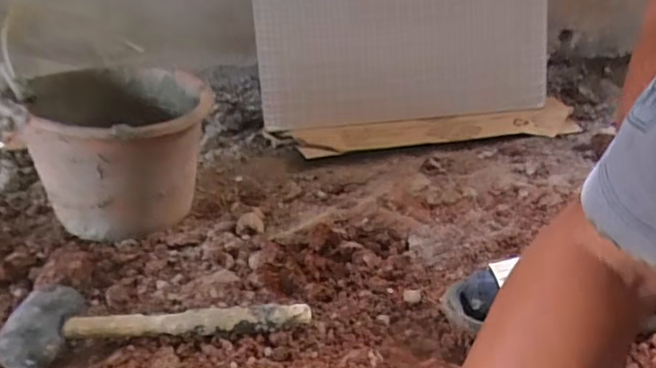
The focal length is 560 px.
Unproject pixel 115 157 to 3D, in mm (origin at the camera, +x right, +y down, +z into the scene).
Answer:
(-264, -33, 712)

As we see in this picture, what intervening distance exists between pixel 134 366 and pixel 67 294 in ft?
0.376

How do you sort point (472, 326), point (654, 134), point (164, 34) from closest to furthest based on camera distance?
1. point (654, 134)
2. point (472, 326)
3. point (164, 34)

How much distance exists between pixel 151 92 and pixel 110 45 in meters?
0.253

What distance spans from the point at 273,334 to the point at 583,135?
79.4 cm

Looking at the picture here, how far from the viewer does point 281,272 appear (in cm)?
69.6

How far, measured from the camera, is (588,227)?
0.284m

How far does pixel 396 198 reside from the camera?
0.869 metres

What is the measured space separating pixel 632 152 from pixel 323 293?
1.527ft

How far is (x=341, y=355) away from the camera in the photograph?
0.593m

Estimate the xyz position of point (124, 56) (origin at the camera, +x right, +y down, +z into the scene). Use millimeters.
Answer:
(-397, -249, 1126)

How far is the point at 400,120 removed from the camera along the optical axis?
111.7 centimetres

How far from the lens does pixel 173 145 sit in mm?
725

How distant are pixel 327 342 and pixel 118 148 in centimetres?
34.9

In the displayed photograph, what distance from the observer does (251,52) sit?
4.192 ft

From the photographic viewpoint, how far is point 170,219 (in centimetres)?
81.6

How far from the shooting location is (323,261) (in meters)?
0.717

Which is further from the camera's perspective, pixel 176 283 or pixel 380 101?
pixel 380 101

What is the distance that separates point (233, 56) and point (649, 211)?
1.117 metres

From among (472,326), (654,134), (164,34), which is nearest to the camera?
(654,134)

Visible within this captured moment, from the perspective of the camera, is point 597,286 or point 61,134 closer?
point 597,286

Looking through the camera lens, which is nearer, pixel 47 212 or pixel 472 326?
pixel 472 326

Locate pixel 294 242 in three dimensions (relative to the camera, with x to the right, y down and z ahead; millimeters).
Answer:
(-47, 84, 793)
